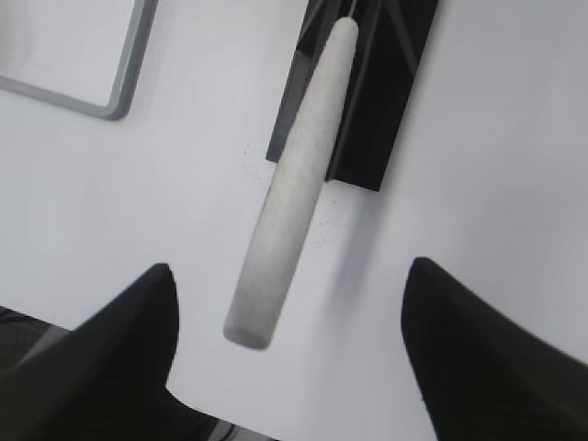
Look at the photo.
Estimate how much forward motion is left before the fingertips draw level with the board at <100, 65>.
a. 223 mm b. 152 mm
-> a.
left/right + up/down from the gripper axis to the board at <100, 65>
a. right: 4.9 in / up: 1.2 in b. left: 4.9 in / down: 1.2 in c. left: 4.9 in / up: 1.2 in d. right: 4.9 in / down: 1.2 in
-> c.
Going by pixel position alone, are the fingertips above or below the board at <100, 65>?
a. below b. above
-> a.
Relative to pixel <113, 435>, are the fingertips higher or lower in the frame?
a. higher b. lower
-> a.
